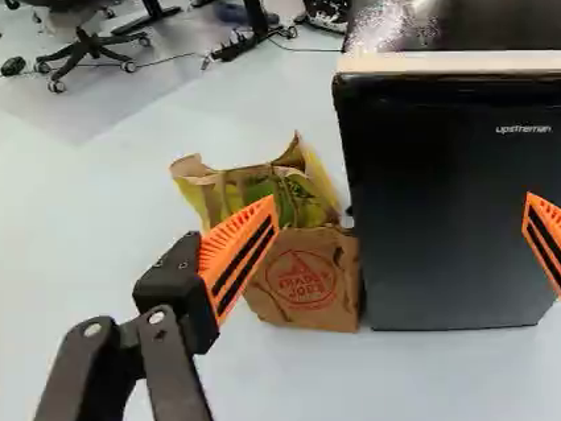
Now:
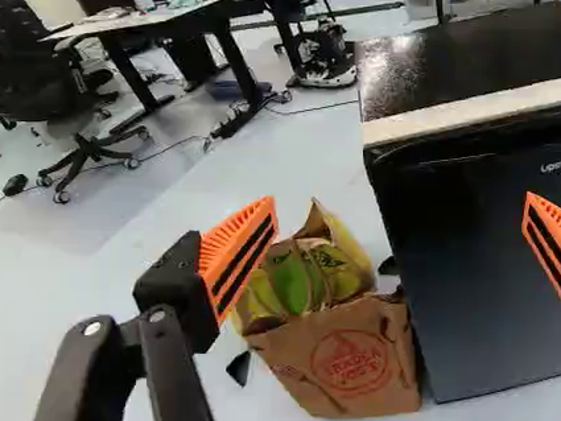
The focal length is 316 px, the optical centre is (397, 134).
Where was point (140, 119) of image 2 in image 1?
[143, 25]
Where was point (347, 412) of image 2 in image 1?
[291, 321]
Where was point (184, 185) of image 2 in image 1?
[177, 98]
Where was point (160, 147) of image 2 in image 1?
[159, 56]
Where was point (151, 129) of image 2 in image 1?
[152, 37]
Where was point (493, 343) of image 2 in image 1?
[429, 286]
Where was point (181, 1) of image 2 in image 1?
out of view
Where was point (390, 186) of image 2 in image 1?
[352, 116]
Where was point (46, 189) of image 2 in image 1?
[43, 76]
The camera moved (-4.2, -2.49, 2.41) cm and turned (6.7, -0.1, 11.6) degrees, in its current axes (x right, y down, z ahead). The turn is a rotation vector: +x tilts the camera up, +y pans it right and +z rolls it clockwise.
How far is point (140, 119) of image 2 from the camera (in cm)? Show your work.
Same point in image 1: (143, 25)
Lens distortion: small
Without the rotation = (143, 25) rotated by (-6.7, 0.1, -11.6) degrees = (137, 116)
Shift in x = 137 - 140 = -3 px, too small to triangulate
Estimated depth ≈ 256.5 cm
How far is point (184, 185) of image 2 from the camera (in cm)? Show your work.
Same point in image 1: (177, 98)
Lens distortion: small
Without the rotation = (177, 98) rotated by (-6.7, 0.1, -11.6) degrees = (178, 180)
Shift in x = 178 - 184 = -6 px, too small to triangulate
Estimated depth ≈ 170.7 cm
